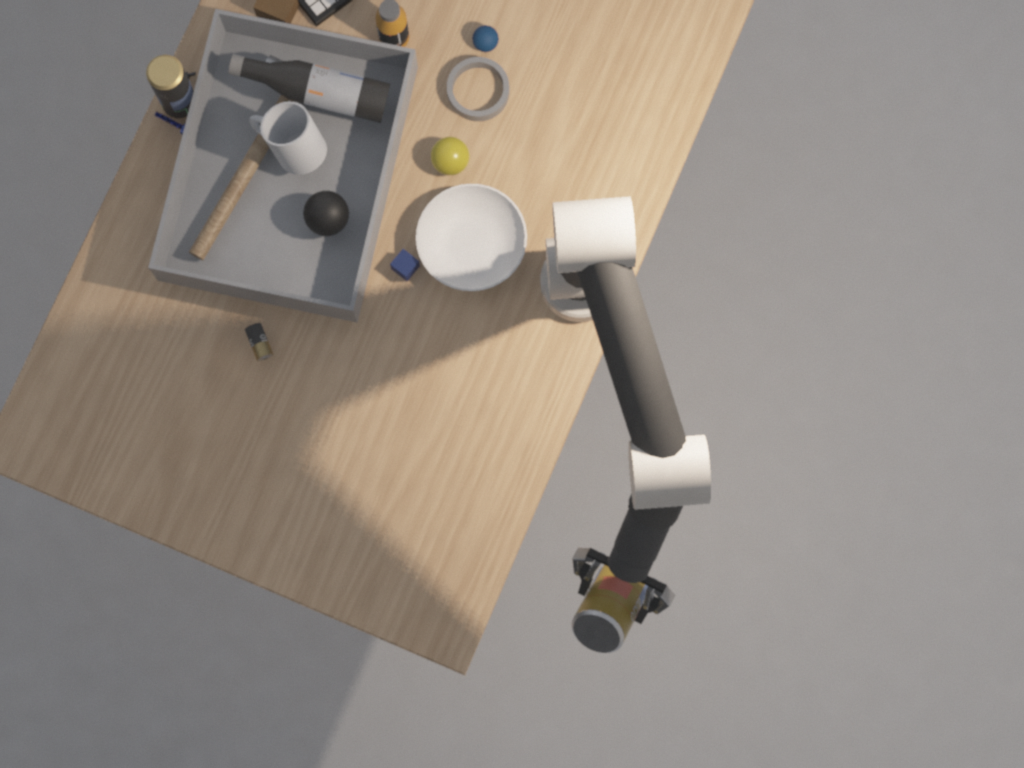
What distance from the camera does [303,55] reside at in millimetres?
3010

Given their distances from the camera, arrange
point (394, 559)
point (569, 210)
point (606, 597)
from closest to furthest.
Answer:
1. point (569, 210)
2. point (606, 597)
3. point (394, 559)

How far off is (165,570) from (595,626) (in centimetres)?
133.1

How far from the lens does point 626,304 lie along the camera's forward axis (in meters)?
2.450

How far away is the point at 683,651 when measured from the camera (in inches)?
146.47

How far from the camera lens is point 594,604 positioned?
2660mm

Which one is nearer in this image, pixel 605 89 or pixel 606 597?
pixel 606 597

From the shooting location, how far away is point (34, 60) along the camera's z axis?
395.3 cm

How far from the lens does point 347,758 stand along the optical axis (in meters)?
3.686

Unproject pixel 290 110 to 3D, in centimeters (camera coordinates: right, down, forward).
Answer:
(-32.0, -39.5, 291.2)

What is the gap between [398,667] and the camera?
371.8 cm

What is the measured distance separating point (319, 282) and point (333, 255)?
45 millimetres

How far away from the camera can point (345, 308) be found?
286.0 cm

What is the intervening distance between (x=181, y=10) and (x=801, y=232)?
1291 mm

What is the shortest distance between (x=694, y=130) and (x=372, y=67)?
489mm

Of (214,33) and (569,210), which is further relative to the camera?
(214,33)

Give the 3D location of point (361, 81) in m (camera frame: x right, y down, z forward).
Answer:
(-0.218, -0.439, 2.921)
